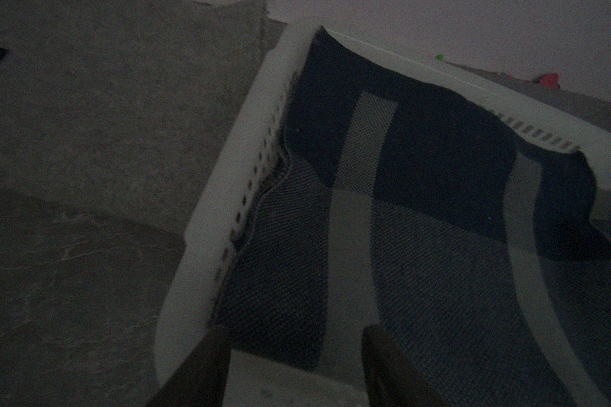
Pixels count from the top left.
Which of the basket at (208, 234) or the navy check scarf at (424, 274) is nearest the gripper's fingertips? basket
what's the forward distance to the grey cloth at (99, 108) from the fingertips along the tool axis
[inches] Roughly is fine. 6
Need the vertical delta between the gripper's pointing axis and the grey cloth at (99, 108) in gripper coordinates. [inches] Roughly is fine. 3 up
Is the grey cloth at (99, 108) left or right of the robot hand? left
